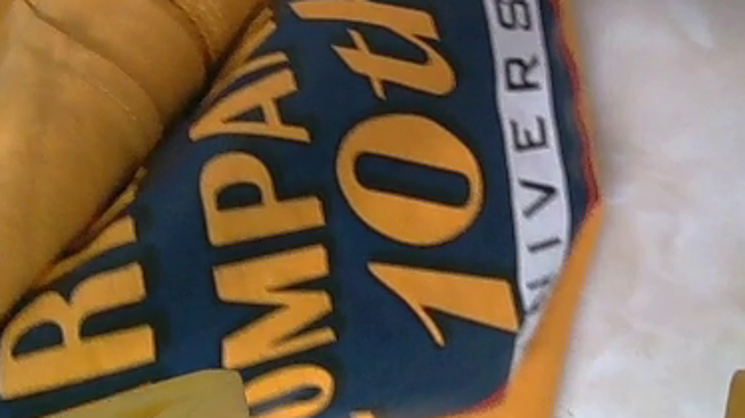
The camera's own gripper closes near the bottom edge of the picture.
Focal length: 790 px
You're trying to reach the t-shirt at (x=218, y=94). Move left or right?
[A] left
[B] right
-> A
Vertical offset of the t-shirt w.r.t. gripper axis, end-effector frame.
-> 0.008 m up
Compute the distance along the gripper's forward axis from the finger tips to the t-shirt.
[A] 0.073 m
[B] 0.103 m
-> A
